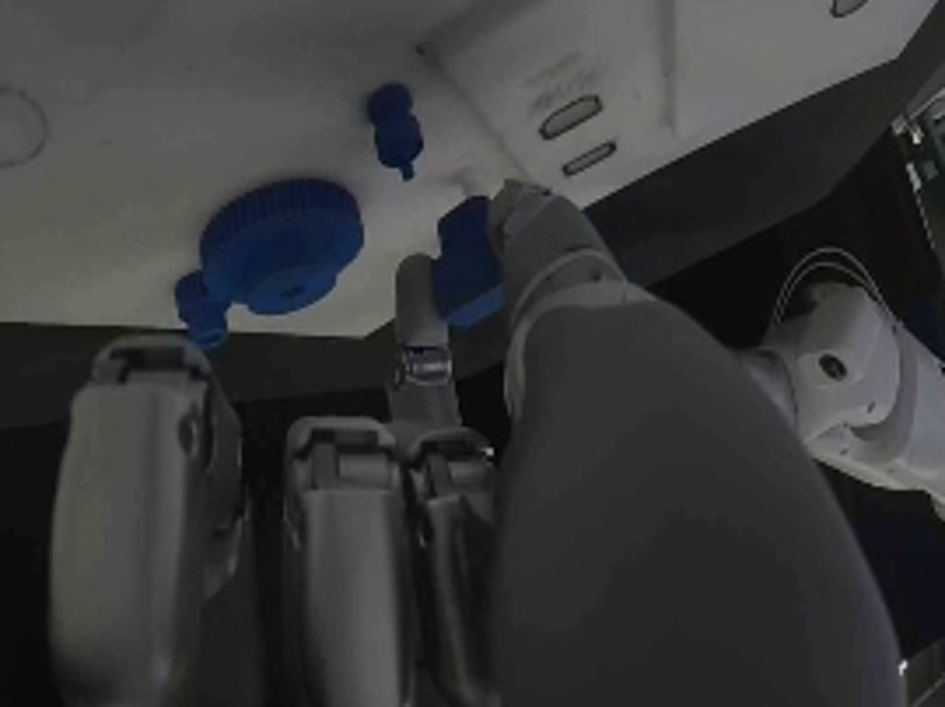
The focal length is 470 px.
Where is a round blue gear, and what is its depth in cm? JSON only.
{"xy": [285, 246], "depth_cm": 14.2}
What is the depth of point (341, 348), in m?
0.331
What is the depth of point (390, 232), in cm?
20.4
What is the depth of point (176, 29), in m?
0.073
